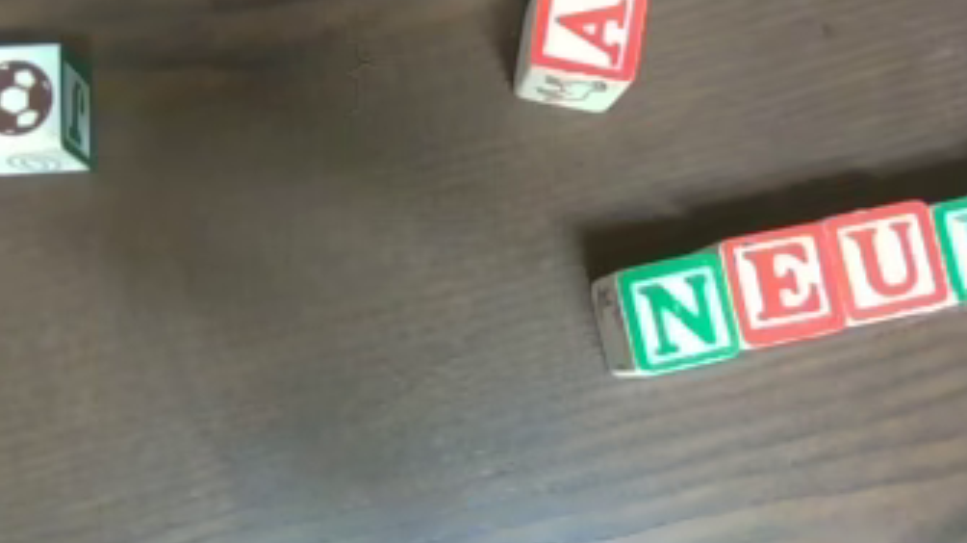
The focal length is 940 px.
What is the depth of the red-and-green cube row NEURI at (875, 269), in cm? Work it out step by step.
Real span ≈ 3.0 cm
Endpoints: (862, 213), (887, 320)
Span in pixels = √((887 − 862)² + (320 − 213)²) = 110 px
Distance = focal length × real span ÷ span in pixels = 940 × 3.0 ÷ 110 = 25.6 cm
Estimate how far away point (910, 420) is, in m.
0.282
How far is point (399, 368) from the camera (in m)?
0.281
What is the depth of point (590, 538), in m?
0.276
